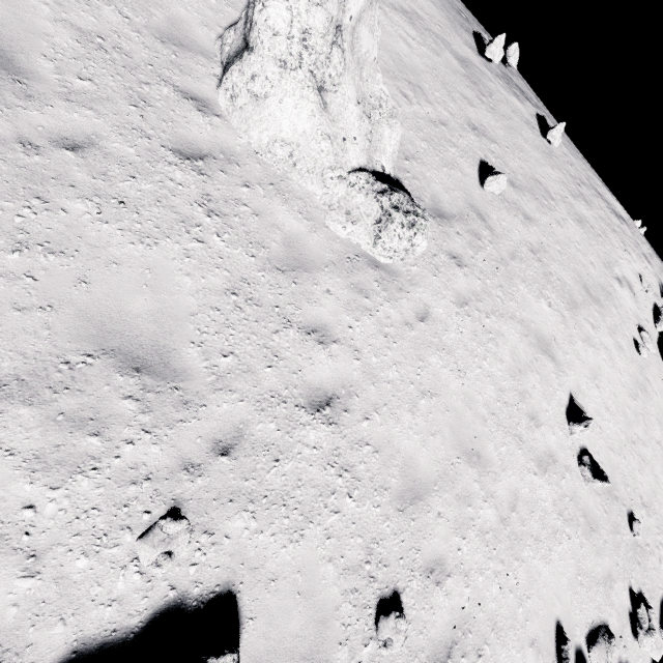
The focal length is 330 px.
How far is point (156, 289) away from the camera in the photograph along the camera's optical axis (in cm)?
407

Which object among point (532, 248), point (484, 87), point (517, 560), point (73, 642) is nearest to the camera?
point (73, 642)

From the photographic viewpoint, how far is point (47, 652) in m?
2.79

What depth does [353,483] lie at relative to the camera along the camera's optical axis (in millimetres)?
4773

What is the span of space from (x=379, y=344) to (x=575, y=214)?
11.4 m

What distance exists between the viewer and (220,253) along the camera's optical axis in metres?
4.67

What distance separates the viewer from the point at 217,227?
4.76m

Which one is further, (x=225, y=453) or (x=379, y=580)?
(x=379, y=580)

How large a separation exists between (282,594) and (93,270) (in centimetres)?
432

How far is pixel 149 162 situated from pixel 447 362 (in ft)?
19.5

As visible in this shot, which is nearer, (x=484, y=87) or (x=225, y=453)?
(x=225, y=453)

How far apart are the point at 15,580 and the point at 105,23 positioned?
22.7 feet

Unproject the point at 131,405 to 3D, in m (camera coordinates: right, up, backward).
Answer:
(-2.17, -0.80, -3.58)

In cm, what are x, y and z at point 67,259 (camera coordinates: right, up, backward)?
(-291, 79, -366)

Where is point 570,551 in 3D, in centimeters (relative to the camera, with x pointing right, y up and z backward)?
(519, -479, -721)

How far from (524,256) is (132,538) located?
34.6 feet

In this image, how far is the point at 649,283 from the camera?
14812 millimetres

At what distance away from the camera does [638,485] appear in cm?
980

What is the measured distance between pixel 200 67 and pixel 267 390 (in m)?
5.43

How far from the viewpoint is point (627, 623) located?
25.5 feet

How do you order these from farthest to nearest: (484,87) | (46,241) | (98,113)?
(484,87) > (98,113) > (46,241)

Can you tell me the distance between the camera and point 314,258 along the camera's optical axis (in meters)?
5.58
